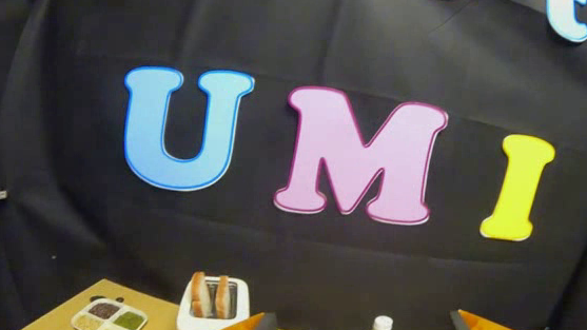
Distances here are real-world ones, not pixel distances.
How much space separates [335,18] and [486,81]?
0.372m

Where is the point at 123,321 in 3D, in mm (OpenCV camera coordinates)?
(-396, 373, 619)

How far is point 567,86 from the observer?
0.633 m

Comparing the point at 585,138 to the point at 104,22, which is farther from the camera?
the point at 104,22

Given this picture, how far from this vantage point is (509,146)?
0.671m

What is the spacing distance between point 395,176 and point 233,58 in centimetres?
46.3

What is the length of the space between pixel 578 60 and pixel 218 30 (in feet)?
2.920

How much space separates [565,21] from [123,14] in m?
1.151

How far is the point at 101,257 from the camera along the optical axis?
836mm

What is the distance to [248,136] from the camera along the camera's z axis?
739 millimetres

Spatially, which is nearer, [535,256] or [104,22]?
[535,256]

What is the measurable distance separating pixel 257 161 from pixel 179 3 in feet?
1.613

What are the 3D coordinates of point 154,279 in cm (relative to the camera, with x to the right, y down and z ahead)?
(-38.1, 33.1, 81.2)

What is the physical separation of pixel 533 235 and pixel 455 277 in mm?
235

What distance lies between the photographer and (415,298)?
2.375ft

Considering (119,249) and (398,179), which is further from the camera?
(119,249)

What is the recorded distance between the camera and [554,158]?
65.8 cm

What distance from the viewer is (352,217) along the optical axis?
727 mm

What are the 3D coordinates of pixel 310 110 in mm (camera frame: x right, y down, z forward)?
(32, -131, 716)

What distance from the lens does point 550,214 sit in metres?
0.669

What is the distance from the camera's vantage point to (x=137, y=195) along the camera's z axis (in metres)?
0.792
